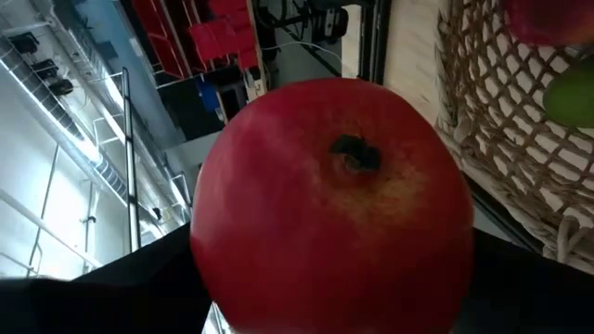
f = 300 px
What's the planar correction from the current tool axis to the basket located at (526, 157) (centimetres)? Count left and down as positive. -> -20.1, 2.8
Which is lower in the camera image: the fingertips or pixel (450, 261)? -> pixel (450, 261)
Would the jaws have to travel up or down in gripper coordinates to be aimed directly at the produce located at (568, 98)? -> up
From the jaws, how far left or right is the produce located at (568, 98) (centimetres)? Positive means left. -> -24.0
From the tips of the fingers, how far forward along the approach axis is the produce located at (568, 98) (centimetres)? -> 18.8
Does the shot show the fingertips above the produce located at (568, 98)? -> no
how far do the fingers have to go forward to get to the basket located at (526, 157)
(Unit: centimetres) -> 16.9
